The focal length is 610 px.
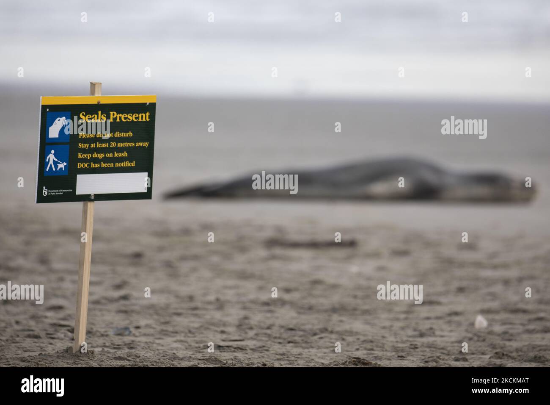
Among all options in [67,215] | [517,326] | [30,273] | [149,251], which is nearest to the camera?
[517,326]

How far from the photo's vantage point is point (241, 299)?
8.04m

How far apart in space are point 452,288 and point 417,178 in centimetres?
847

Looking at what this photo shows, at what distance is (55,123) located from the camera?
19.1ft

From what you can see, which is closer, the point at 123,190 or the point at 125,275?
the point at 123,190

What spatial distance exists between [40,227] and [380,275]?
22.2 ft

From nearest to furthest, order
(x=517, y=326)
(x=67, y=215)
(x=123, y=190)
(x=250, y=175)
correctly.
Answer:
1. (x=123, y=190)
2. (x=517, y=326)
3. (x=67, y=215)
4. (x=250, y=175)

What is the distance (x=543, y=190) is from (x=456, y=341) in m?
15.1

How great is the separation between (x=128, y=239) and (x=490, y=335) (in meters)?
6.80

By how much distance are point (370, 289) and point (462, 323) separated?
165 cm

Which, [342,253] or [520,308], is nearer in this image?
[520,308]

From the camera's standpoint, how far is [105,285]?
8352 millimetres

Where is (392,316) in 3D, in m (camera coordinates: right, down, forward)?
(1.47, 1.41, 7.53)

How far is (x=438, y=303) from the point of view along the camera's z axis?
8062mm

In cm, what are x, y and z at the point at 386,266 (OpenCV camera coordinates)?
(183, 105, 991)

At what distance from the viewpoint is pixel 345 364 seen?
566 cm

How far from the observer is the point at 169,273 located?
915 centimetres

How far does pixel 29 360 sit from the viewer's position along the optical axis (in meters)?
5.52

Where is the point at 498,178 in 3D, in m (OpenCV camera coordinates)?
(6.33, -0.67, 17.16)

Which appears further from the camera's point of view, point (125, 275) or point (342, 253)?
point (342, 253)

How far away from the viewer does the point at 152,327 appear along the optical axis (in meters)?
6.79

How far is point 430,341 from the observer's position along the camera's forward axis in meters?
6.59
